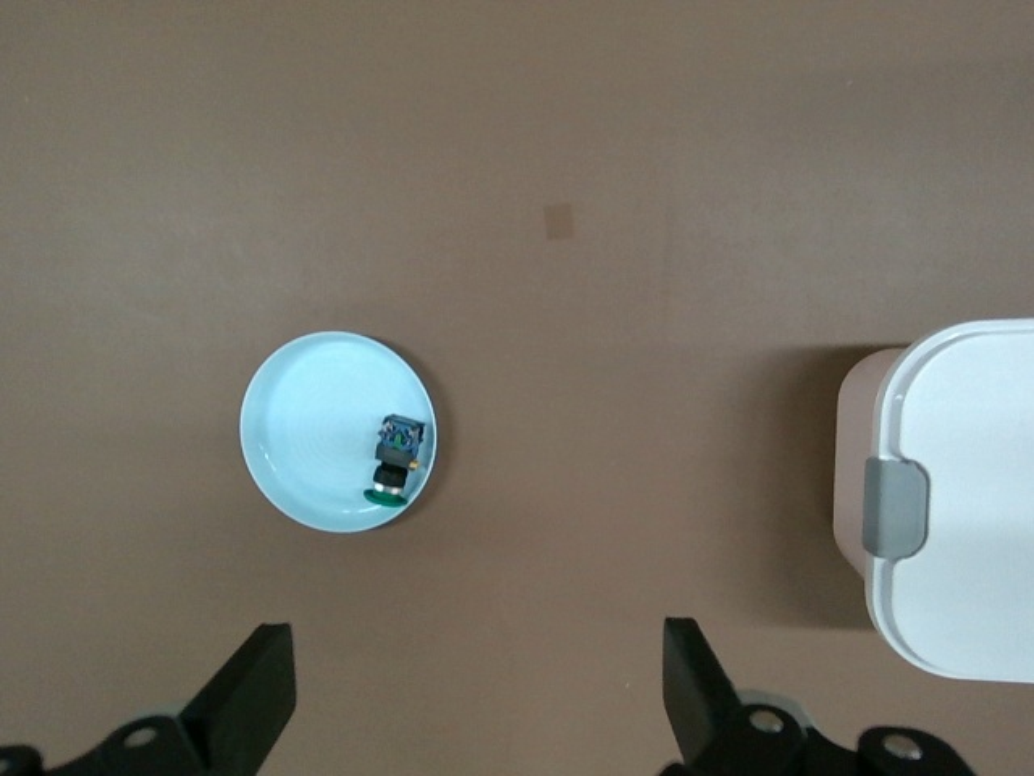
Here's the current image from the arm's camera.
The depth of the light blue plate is 58.0 cm.
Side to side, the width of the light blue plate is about 18.1 cm.
